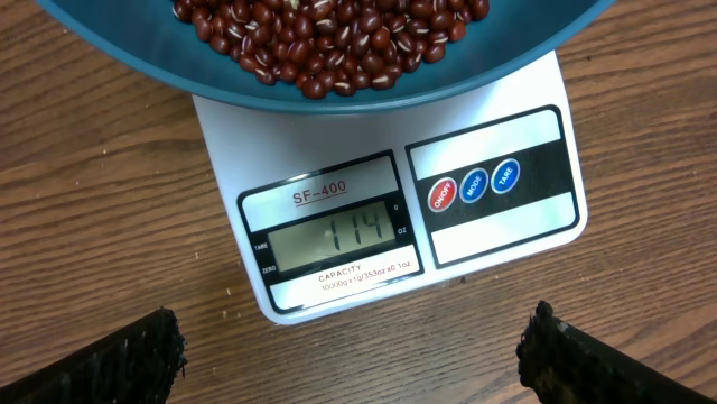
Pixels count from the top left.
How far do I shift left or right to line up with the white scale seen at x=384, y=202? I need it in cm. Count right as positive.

1.1

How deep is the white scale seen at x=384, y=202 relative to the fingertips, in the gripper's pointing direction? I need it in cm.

6.9

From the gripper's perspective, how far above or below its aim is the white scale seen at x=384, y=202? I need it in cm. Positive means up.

0.4

